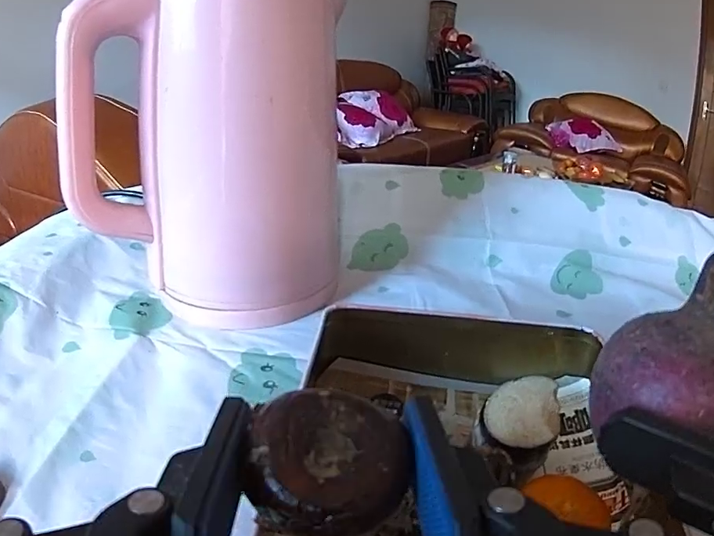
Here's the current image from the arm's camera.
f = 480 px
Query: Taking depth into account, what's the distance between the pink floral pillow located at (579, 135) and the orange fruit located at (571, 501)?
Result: 352.8 centimetres
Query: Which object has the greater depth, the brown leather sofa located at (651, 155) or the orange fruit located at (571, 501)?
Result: the brown leather sofa
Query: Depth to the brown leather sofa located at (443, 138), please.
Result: 302.0 centimetres
